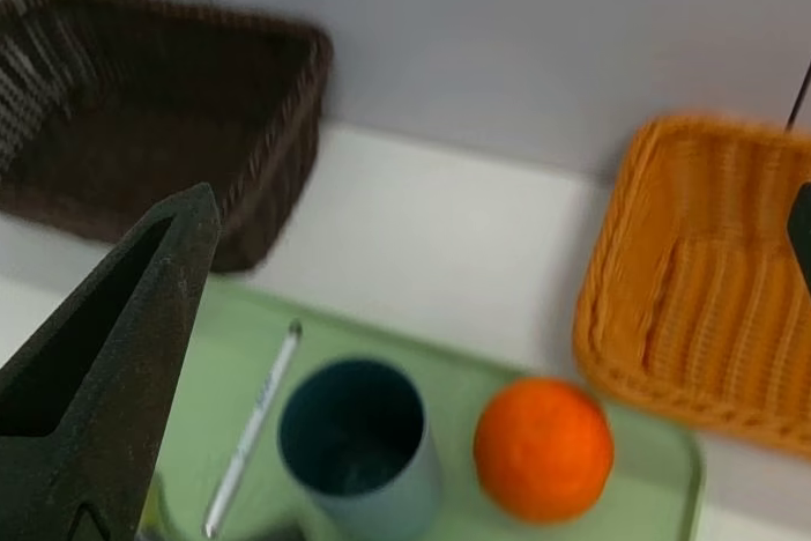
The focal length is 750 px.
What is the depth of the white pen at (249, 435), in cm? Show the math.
True span ≈ 14.2 cm
Edge pixels: (206, 536), (299, 322)
Span in pixels = √((299 - 206)² + (536 - 322)²) = 233 px
Distance = focal length · true span / span in pixels = 750 · 14.2 / 233 = 45.7 cm
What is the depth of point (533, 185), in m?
0.56
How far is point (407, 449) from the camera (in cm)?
44.6
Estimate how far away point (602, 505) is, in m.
0.42
